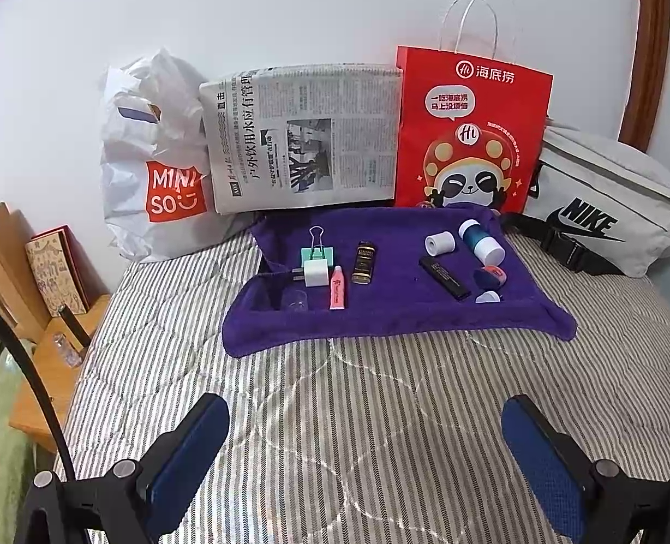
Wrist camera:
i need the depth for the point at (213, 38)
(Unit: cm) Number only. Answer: 40.4
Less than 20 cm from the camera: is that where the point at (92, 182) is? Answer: No
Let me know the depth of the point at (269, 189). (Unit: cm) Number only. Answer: 43.0
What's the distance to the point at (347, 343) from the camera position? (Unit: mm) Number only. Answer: 345
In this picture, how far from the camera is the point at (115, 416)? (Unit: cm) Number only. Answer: 27.8
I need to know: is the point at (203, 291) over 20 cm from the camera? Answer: Yes
